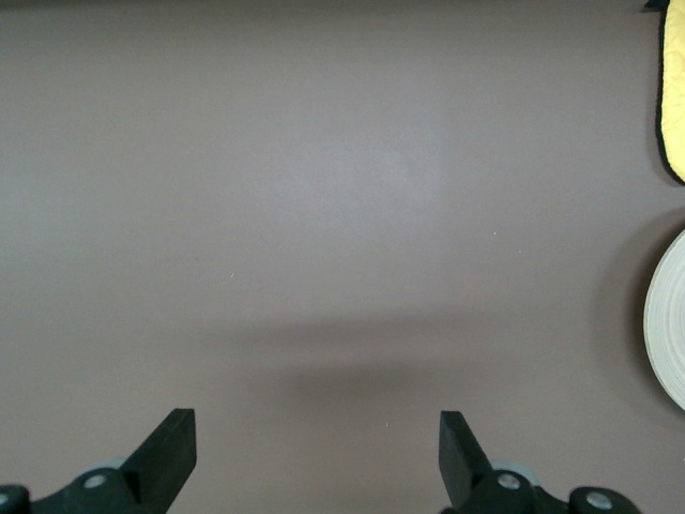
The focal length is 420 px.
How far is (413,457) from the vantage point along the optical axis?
0.533m

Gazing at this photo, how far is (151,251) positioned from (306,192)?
0.215 m

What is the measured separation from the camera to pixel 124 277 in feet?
1.759

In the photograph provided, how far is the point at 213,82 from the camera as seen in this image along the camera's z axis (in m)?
0.521

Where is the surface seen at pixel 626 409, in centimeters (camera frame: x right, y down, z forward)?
(35.8, 18.9, 52.4)

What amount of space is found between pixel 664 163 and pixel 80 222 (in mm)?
742

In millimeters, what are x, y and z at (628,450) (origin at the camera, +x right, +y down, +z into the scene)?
(362, 241, 526)

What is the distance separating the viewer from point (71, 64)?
525 millimetres

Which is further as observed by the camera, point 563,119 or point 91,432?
point 91,432

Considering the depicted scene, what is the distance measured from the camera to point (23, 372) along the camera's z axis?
54.6cm

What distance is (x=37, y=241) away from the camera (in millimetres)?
537

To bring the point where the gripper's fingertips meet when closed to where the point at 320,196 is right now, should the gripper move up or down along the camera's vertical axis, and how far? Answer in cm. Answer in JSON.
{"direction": "up", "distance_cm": 14.4}

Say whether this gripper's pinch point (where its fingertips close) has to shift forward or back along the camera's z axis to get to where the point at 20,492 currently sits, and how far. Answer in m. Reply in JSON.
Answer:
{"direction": "back", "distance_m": 0.065}

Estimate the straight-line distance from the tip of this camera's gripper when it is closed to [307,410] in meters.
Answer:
0.396

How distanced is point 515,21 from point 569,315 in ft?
1.217

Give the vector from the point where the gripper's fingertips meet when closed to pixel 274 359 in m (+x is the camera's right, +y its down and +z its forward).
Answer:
(-0.082, 0.063, 0.370)

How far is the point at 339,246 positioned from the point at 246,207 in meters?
0.129

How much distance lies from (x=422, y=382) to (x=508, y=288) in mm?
162

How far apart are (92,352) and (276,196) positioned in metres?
0.319

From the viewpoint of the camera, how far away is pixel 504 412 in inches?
20.77

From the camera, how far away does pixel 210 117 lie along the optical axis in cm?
52.3

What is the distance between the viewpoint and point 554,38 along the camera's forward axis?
506mm

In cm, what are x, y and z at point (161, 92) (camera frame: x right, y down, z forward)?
(-23.5, -21.5, 52.3)
